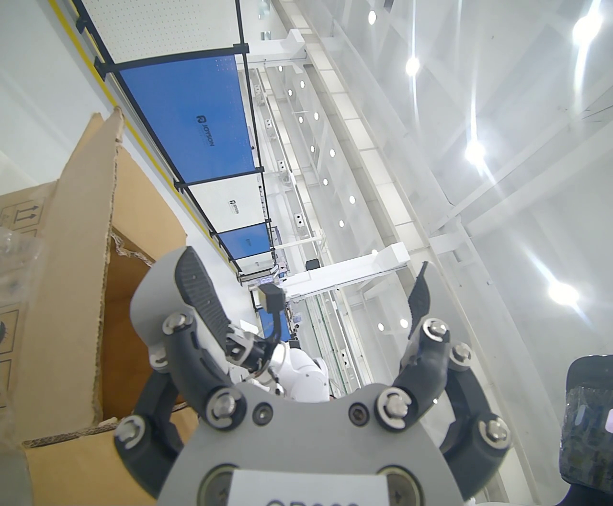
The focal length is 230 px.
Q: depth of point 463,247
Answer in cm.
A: roughly 842.3 centimetres
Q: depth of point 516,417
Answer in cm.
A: roughly 746.3 centimetres
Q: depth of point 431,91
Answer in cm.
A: roughly 748.8 centimetres
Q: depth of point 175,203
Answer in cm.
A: roughly 273.1 centimetres
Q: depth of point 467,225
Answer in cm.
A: roughly 805.9 centimetres
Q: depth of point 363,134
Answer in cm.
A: roughly 961.2 centimetres
